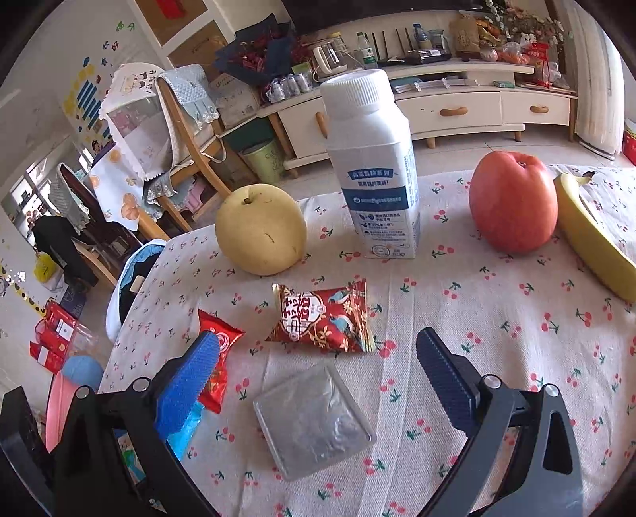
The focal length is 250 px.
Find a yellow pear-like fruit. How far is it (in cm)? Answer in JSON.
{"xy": [261, 227], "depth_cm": 18.5}
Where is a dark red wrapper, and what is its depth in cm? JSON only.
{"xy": [325, 318], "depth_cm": 15.5}
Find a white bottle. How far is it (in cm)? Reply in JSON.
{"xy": [369, 146], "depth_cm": 12.1}
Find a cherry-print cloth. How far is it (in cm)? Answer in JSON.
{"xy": [502, 325], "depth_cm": 12.1}
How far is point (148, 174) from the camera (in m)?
0.947
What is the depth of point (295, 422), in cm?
12.6
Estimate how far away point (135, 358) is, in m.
0.228
